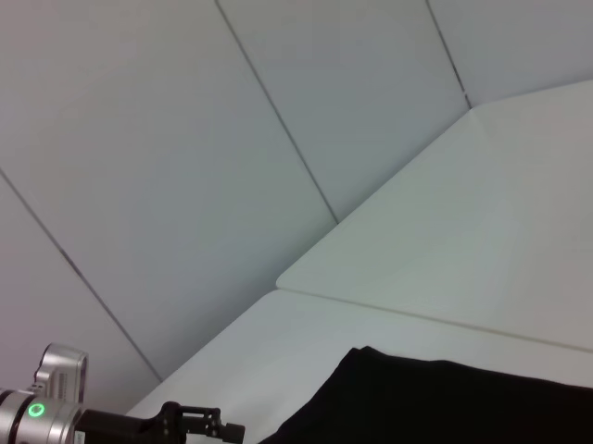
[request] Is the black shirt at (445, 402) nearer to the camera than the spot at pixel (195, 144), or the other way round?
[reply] the black shirt at (445, 402)
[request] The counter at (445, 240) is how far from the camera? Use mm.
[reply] 729 millimetres
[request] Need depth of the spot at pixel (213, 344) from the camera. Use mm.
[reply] 818 millimetres
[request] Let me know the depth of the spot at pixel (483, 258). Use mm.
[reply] 646 millimetres
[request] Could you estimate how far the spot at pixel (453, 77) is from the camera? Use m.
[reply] 1.116 metres
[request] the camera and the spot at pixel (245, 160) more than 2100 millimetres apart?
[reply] no
